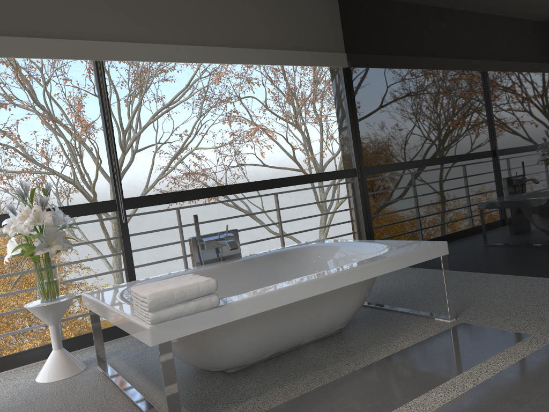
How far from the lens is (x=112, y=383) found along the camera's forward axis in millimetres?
2764

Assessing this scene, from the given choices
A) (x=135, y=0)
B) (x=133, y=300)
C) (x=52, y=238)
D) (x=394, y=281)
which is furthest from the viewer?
(x=394, y=281)

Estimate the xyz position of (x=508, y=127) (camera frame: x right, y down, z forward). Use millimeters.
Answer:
(1863, -587, 3784)

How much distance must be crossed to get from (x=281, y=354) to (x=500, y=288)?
1.83 m

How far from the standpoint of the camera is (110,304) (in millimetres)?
2527

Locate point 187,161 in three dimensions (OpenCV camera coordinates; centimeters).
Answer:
(-105, -49, 578)

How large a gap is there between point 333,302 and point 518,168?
204 centimetres

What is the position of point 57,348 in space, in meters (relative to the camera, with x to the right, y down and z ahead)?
(-1.40, 0.95, 3.06)

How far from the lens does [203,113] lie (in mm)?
17200

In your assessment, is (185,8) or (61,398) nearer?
(61,398)

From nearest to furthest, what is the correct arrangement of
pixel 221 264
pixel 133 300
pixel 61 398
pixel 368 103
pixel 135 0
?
pixel 133 300 → pixel 61 398 → pixel 221 264 → pixel 135 0 → pixel 368 103

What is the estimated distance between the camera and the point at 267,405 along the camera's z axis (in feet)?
7.21

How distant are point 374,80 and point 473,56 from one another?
113cm

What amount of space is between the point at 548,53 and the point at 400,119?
145 centimetres

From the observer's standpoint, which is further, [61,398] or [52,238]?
[52,238]

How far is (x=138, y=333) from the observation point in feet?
6.77

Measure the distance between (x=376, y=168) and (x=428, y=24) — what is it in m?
1.48

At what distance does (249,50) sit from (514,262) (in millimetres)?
2983

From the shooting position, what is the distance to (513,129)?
3753 mm

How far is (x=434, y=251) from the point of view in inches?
116

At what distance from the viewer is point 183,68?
6.12 meters

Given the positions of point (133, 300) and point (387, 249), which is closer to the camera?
point (133, 300)

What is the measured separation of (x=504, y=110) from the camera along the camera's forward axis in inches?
149
